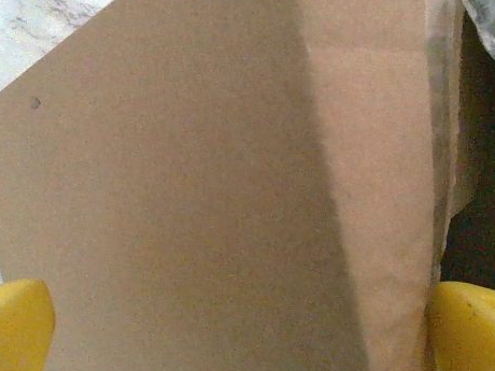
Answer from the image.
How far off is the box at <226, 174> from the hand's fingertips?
30 millimetres
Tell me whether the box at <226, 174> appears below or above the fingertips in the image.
above
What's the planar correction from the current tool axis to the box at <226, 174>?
3 millimetres to the left and 28 millimetres up
